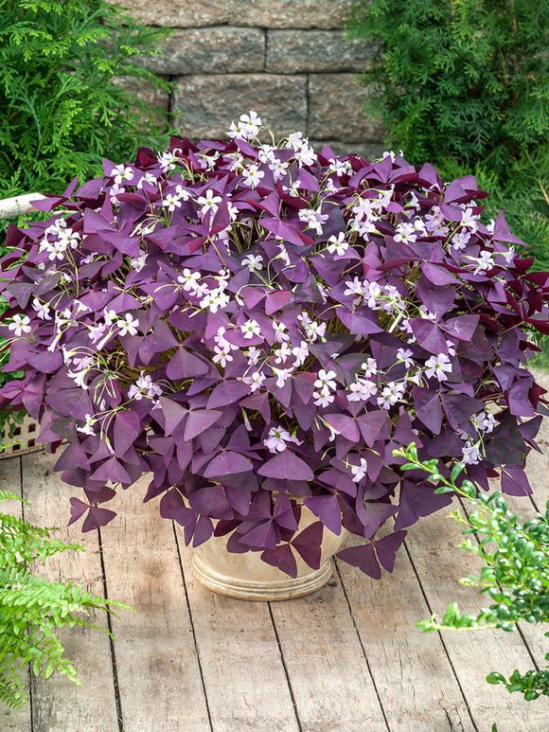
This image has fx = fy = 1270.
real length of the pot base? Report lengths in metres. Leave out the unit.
0.14
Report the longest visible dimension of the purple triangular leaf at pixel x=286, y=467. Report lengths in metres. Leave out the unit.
0.05
